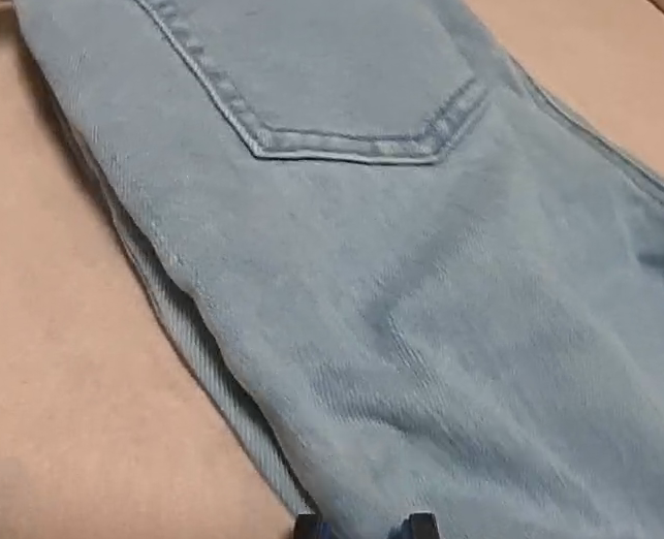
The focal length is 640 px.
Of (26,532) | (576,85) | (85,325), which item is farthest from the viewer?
(576,85)

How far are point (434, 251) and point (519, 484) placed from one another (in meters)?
0.06

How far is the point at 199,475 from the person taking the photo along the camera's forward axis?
4.72 inches

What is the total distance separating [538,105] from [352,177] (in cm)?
7.1

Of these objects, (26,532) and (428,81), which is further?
(428,81)

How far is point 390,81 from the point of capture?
181mm

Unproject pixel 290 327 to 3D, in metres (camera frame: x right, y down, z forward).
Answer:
(-0.009, 0.012, 0.133)

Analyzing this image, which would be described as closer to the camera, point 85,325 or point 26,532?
point 26,532

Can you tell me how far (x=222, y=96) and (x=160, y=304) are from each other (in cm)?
6.2

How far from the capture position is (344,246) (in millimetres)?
149

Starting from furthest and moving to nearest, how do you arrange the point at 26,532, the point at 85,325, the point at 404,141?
the point at 404,141 → the point at 85,325 → the point at 26,532

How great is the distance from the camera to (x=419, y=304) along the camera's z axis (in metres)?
0.14

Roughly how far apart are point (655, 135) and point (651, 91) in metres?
0.06

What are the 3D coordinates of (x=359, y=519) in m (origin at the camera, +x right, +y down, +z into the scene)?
(0.005, 0.047, 0.113)

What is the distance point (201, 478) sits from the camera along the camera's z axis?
12.0cm

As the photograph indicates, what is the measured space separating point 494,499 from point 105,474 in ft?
0.26

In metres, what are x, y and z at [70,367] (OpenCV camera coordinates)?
(-0.057, 0.020, 0.129)

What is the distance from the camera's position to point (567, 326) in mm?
146

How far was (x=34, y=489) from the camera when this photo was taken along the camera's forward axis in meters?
0.11

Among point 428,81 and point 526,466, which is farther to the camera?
point 428,81

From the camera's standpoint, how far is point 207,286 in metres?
0.13

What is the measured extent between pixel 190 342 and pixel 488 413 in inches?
2.58

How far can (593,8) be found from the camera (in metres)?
0.39
